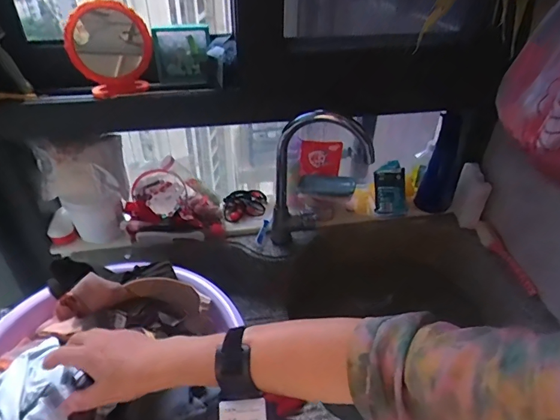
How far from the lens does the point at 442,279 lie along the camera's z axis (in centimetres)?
110.9

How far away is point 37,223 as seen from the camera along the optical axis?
957 millimetres

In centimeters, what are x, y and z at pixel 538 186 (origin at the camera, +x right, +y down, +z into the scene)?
(45.7, -4.1, 75.0)

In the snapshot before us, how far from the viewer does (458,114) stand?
99.0 centimetres

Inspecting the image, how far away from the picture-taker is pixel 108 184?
92.9 centimetres

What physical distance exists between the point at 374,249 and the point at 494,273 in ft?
0.940

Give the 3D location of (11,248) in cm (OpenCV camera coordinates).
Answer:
(-58.4, 8.4, 92.2)

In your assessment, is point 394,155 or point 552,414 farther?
point 394,155

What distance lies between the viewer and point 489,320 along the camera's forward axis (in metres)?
1.006

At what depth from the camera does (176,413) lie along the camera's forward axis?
20.06 inches

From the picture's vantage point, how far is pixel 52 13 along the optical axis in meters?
1.012

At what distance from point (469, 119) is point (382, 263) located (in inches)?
16.37

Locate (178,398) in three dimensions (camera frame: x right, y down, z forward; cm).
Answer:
(-12.3, 22.9, 51.7)

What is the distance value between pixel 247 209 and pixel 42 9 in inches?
26.68

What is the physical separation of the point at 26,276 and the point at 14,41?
505 millimetres

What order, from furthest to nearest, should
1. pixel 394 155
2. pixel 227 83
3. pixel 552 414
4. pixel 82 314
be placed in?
pixel 394 155 → pixel 227 83 → pixel 82 314 → pixel 552 414

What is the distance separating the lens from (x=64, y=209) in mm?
961

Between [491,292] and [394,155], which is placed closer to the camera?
[491,292]

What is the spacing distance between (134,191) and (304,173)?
1.378 ft

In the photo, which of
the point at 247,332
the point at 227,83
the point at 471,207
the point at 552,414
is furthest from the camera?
the point at 471,207

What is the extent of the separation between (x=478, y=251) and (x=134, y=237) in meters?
0.827

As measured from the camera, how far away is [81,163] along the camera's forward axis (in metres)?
0.895

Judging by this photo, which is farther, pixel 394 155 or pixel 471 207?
pixel 394 155
